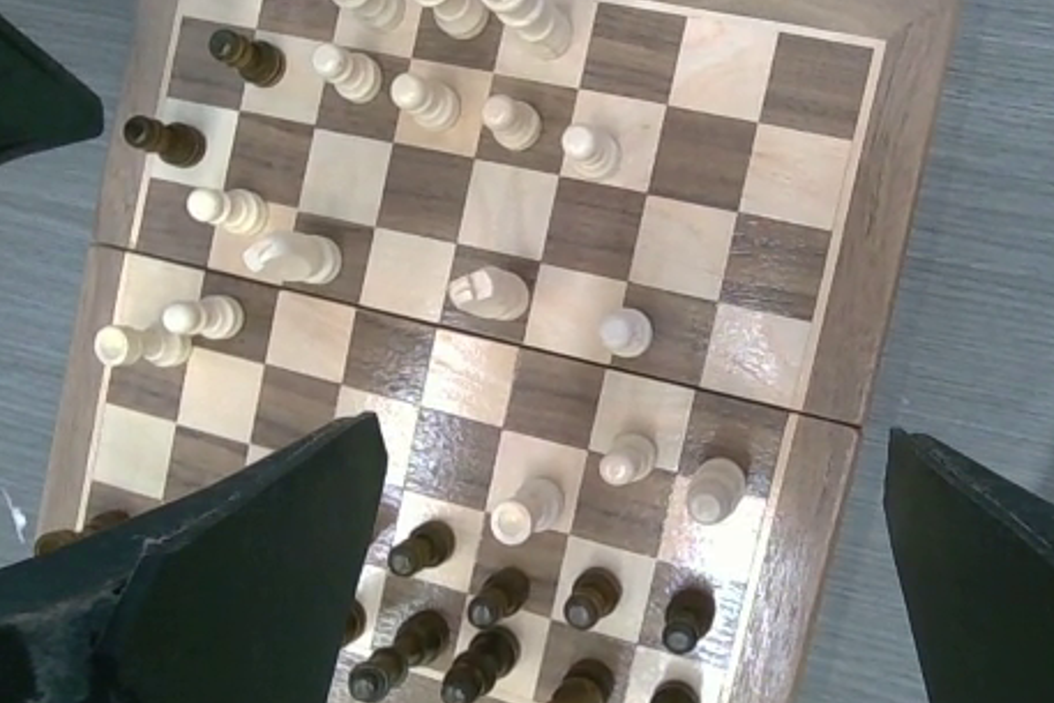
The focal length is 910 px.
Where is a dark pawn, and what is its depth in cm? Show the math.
Pixel: (254, 58)
Edges: (208, 45), (282, 70)
Span in the image = √((282 - 208)² + (70 - 45)²) = 78 px
Real span ≈ 2.5 cm
Distance from the camera = focal length · real span / span in the image = 910 · 2.5 / 78 = 29.2 cm
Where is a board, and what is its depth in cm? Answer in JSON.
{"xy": [762, 81], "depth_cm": 29.0}
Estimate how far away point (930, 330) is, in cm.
30.6
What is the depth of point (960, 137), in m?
0.303
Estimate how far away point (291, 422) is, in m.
0.320
